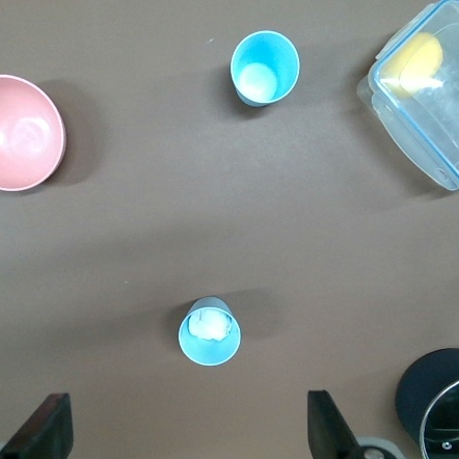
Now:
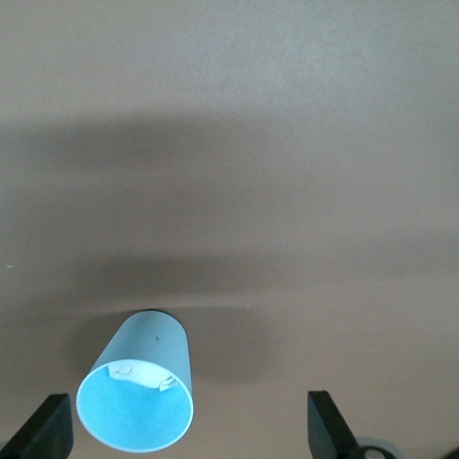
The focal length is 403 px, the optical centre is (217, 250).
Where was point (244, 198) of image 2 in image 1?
[249, 225]
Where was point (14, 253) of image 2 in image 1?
[127, 275]
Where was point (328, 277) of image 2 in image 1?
[303, 263]
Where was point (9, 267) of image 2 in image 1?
[125, 283]
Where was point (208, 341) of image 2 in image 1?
[241, 313]
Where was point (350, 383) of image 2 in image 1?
[331, 329]
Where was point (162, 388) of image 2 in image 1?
[219, 339]
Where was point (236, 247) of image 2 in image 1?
[249, 253]
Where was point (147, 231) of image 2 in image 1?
[200, 251]
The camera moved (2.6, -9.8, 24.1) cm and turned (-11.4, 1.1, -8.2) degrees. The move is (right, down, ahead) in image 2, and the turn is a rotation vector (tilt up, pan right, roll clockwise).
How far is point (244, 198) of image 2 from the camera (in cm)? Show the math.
Match in image 1: (249, 225)
Lens distortion: small
Corrected for the turn = (249, 225) rotated by (11.4, -1.1, 8.2) degrees = (251, 147)
Shift in y = 147 - 198 = -51 px
Pixels from centre = 147 - 250 = -103 px
Depth = (focal length * move down - pixels from centre * move ahead) / shift = (403 * (-9.8) - (-103) * 24.1) / (-51) = (-3949.4 - (-2482.3)) / (-51) = -1467.1 / (-51) = 28.8 cm
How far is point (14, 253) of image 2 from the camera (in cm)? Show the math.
Match in image 1: (127, 275)
Lens distortion: small
Corrected for the turn = (127, 275) rotated by (11.4, -1.1, 8.2) degrees = (121, 181)
Shift in x = 121 - 14 = 107 px
Pixels from centre = 121 - 217 = -96 px
Depth = (focal length * move right - pixels from centre * move ahead) / shift = (403 * 2.6 - (-96) * 24.1) / 107 = (1047.8 - (-2313.6)) / 107 = 3361.4 / 107 = 31.4 cm
